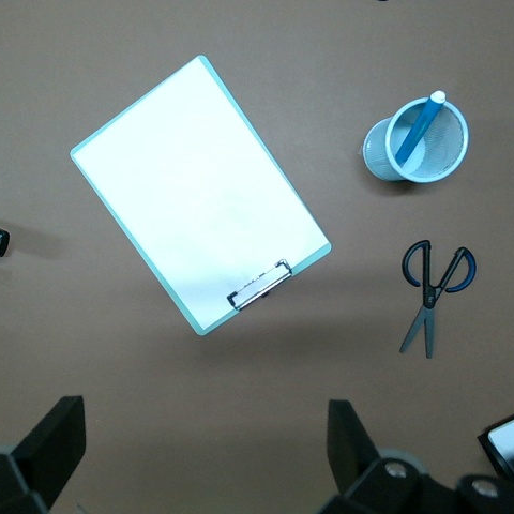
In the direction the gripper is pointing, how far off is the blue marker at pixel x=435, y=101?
28 cm
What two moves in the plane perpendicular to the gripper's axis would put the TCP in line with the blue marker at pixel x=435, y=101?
Right by 22 cm / up by 19 cm
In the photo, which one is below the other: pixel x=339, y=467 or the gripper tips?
Pixel x=339, y=467
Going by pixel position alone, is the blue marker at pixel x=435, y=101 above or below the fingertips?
Above
